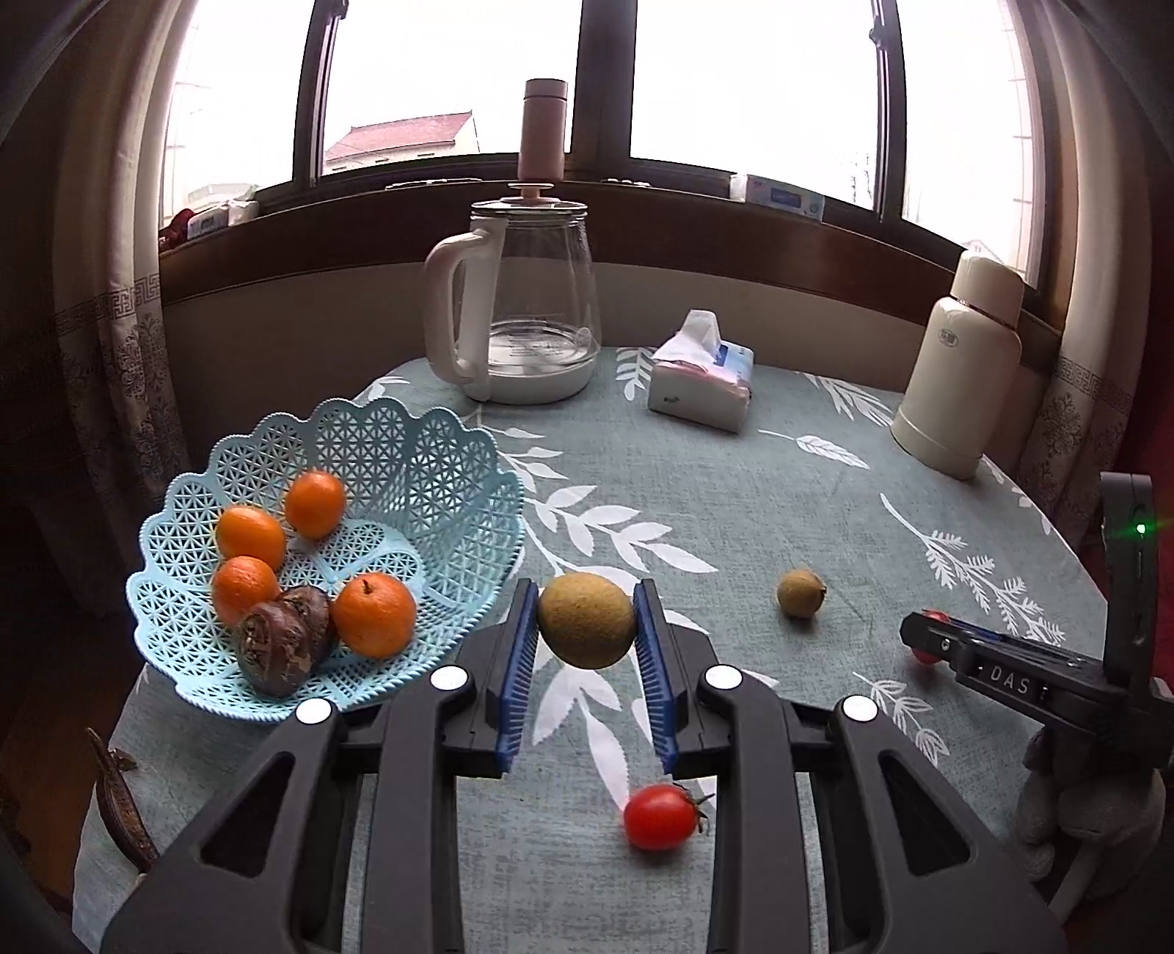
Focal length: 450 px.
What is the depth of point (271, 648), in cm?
13.9
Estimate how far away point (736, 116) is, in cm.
55.8
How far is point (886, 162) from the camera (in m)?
0.523
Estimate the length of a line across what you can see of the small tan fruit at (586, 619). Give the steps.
Actual size ≈ 2.5 cm
Endpoints: (586, 572), (586, 668)
Size in pixels = 668 - 572 = 96 px
